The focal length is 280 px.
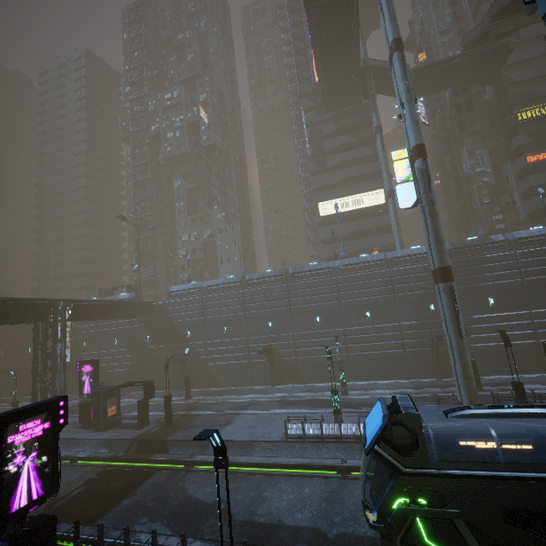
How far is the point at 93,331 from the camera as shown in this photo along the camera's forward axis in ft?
142

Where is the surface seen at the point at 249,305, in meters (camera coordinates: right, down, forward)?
(-2.98, 4.11, 36.39)

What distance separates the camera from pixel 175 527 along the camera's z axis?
13593 millimetres

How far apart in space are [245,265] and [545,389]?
44.2 meters

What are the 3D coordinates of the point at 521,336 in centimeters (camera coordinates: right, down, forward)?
(2432, 617, 2764)

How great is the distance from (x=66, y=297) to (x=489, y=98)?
88.6m

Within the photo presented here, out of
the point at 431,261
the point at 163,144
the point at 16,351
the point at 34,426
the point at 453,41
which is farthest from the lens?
the point at 163,144

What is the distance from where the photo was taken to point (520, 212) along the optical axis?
39.4 metres

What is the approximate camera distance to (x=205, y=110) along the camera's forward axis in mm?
55947

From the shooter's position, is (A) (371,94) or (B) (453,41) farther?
(B) (453,41)

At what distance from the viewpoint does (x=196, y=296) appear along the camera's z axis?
39.3m

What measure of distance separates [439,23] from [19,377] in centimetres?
8709

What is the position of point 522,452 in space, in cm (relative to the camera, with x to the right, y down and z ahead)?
(804, 577, 916)

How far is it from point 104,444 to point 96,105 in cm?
8410

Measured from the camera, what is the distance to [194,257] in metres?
56.2

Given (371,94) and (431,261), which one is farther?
(371,94)

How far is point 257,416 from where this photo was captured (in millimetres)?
24378

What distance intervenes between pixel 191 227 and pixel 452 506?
5618 cm

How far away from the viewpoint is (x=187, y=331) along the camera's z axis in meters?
38.7

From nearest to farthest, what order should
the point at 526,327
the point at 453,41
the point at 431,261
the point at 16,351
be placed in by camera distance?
the point at 431,261 → the point at 526,327 → the point at 453,41 → the point at 16,351

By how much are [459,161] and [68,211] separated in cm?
8125

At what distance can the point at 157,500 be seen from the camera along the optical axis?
15.9 metres

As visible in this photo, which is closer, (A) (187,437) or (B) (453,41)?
(A) (187,437)
